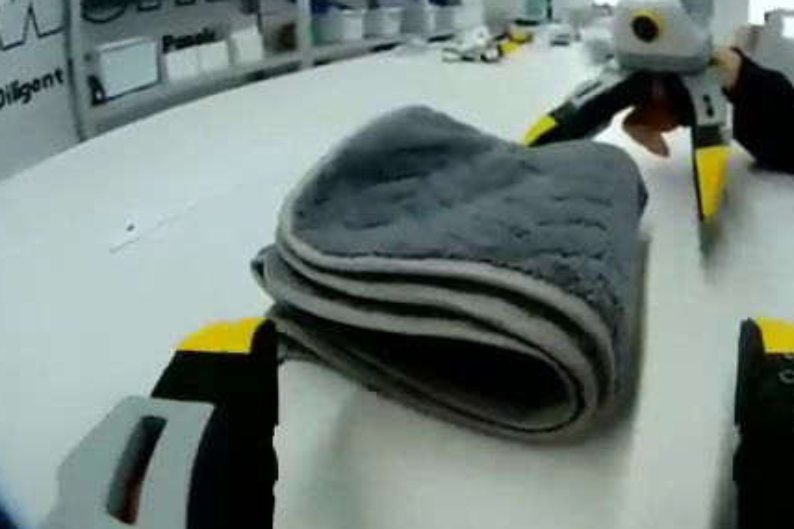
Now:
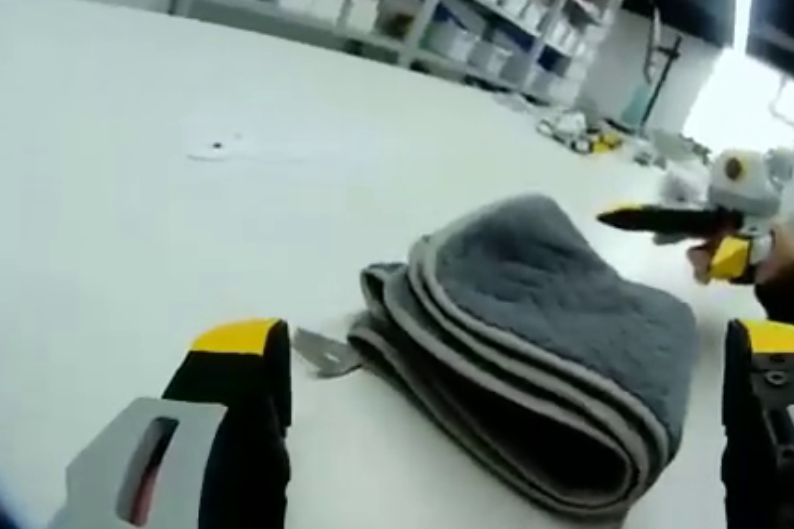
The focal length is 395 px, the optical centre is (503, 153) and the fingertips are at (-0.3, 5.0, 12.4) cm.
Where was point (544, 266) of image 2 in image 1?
[418, 172]
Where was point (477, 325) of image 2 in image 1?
[343, 263]
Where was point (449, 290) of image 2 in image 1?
[311, 240]
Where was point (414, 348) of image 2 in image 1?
[307, 316]
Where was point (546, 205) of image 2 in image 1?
[412, 112]
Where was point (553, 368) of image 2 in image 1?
[417, 274]
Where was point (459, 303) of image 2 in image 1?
[323, 249]
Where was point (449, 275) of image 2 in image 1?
[308, 226]
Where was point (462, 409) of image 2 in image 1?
[379, 361]
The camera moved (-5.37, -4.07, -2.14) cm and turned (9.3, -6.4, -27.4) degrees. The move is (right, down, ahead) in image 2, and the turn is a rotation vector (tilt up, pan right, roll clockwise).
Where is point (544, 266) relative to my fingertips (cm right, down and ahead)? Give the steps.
In image 1: (418, 172)
Lens distortion: small
Without the rotation = (418, 172) rotated by (-9.3, 6.4, 27.4) degrees = (447, 203)
Disparity in x = 447 - 544 = -97 px
Pixels from centre = 447 - 503 = -56 px
Depth = (focal length * move right - pixels from centre * move ahead) / disparity = (395 * (-5.37) - (-56) * (-2.14)) / (-97) = (-2121.15 - 119.84) / (-97) = -2240.99 / (-97) = 23.1 cm
Right of the camera: about 2.5 cm
Down from the camera: about 6.8 cm
Offset = (right, down, depth) - fingertips = (2.5, 6.8, 23.1) - (-0.3, 5.0, 12.4) = (2.8, 1.8, 10.7) cm
Between the fingers? no
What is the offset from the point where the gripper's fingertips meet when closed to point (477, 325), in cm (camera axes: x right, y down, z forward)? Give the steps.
In image 1: (343, 263)
Lens distortion: too large to triangulate
Depth: about 15.8 cm
Right of the camera: about -1.1 cm
Down from the camera: about 7.4 cm
Offset = (right, down, depth) - fingertips = (-1.1, 7.4, 15.8) - (-0.3, 5.0, 12.4) = (-0.8, 2.4, 3.4) cm
Between the fingers? no
